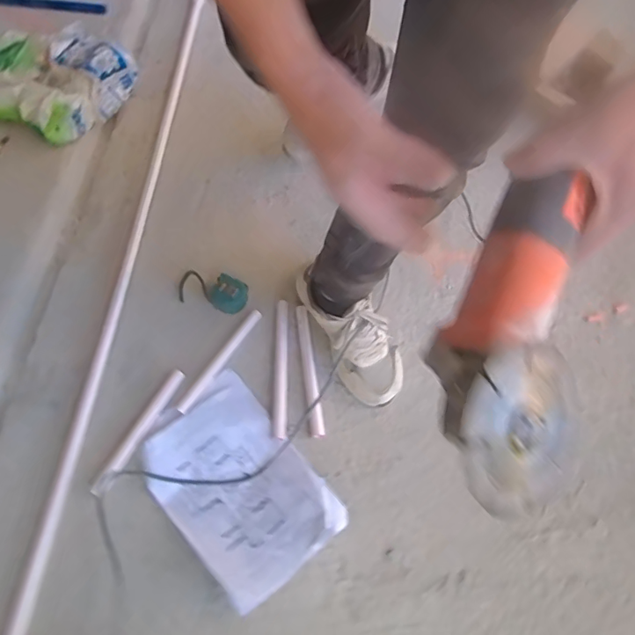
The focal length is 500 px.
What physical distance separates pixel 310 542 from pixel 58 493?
0.383m

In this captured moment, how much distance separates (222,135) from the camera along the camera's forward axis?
3.634 feet

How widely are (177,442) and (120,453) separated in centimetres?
8.7

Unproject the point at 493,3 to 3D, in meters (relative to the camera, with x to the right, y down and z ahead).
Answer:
(0.158, -0.281, 0.449)

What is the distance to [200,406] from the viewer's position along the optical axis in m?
0.837

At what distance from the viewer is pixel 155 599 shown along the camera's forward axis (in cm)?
70.3

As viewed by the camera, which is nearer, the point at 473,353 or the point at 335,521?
the point at 473,353

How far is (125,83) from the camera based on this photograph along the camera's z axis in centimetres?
110.1

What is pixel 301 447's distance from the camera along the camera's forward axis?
0.825 m

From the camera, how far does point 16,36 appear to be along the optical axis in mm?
1040

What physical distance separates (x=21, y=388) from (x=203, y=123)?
66.3 cm

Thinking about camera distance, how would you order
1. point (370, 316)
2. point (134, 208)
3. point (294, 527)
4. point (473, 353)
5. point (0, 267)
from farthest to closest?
point (134, 208) > point (0, 267) > point (370, 316) > point (294, 527) > point (473, 353)

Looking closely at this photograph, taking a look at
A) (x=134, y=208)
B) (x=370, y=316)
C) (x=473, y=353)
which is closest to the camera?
(x=473, y=353)

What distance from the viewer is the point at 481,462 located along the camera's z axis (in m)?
0.288

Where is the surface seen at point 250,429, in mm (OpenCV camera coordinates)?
(-110, 183, 819)

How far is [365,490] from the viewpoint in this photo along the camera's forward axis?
0.797 meters

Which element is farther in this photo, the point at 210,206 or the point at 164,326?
the point at 210,206

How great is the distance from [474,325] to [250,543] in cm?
55.4

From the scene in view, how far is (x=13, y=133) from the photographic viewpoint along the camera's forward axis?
1.048 m

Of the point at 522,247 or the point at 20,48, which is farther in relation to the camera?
the point at 20,48

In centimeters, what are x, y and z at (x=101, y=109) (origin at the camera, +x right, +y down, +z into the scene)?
(-46.1, -44.5, 107.0)

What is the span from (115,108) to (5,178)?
276 millimetres

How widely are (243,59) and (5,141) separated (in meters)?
0.719
